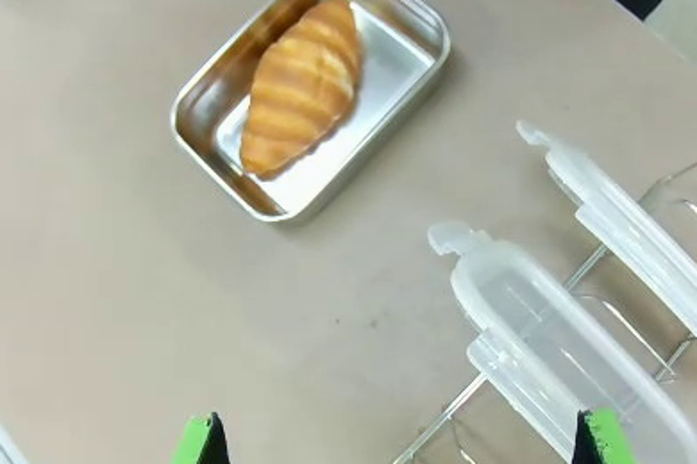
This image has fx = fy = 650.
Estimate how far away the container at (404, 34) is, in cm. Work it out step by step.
Actual size ≈ 12.9 cm
Opposite edges: (245, 23), (377, 144)
Apparent size = sqrt((377 - 245)^2 + (144 - 23)^2) = 179 px
Depth = focal length * actual size / apparent size = 650 * 12.9 / 179 = 46.8 cm
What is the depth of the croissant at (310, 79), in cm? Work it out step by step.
Actual size ≈ 11.5 cm
Opposite edges: (241, 142), (358, 36)
Apparent size = sqrt((358 - 241)^2 + (142 - 36)^2) = 158 px
Depth = focal length * actual size / apparent size = 650 * 11.5 / 158 = 47.3 cm
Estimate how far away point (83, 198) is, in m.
0.504
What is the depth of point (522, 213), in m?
0.441
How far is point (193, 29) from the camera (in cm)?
51.2
